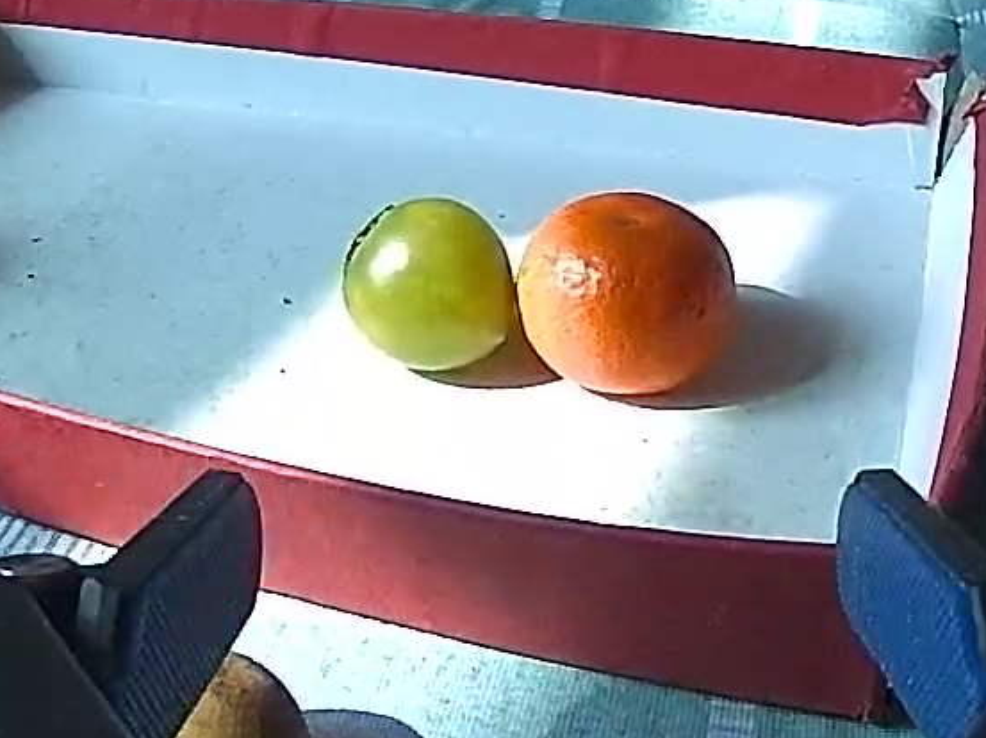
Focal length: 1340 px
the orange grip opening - 4.2 cm.
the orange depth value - 25.3 cm.
